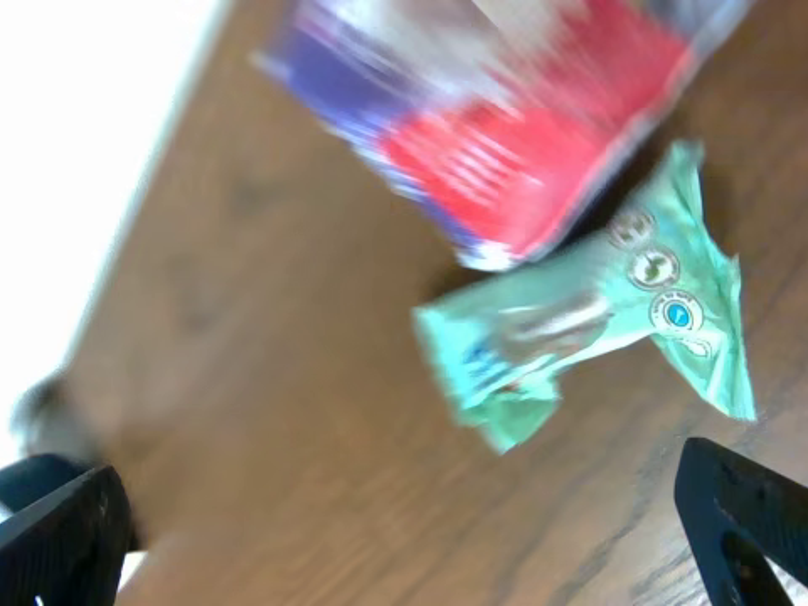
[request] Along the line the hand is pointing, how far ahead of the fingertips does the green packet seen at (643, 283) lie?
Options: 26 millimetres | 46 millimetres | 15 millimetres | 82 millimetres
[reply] 82 millimetres
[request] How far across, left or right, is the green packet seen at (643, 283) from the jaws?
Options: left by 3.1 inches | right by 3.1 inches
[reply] right by 3.1 inches
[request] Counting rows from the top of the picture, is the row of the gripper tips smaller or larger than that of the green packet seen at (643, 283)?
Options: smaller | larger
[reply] larger
